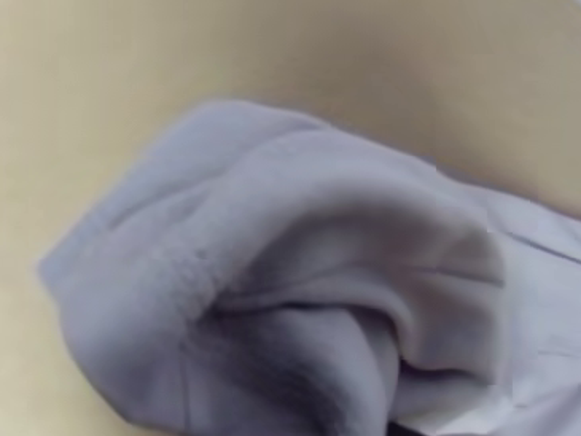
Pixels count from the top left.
Depth-wise, of the spot at (67,382) and the spot at (255,43), the nearer is the spot at (67,382).
The camera sees the spot at (328,112) at a depth of 25.9 cm.
Looking at the spot at (56,338) and the spot at (360,115), what sits nearer the lens is the spot at (56,338).
In camera coordinates, the spot at (11,210) has a depth of 19.8 cm.
In this image, the depth of the spot at (271,376) is roughly 9.8 cm.
The estimated distance from the spot at (360,115) to the spot at (328,112) is 1.7 cm.
